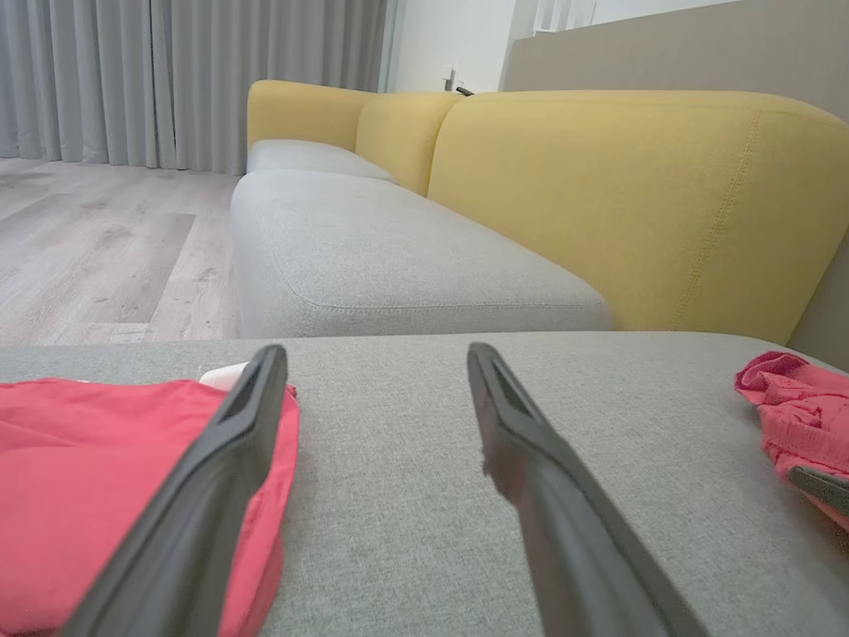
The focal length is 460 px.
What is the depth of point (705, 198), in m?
0.657
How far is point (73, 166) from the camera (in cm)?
291.3
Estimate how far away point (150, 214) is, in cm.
208.6
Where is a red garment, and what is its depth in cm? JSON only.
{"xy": [16, 471], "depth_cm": 18.1}
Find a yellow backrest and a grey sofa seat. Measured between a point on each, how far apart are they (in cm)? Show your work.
Yellow backrest: at (677, 192), depth: about 69.4 cm
Grey sofa seat: at (363, 261), depth: about 67.3 cm
Gap in the image plane: about 50.1 cm
Depth gap = 69.4 - 67.3 = 2.1 cm
Straight-line distance = sqrt(gap in the image plane^2 + depth gap^2) = sqrt(50.1^2 + 2.1^2) = 50.1 cm
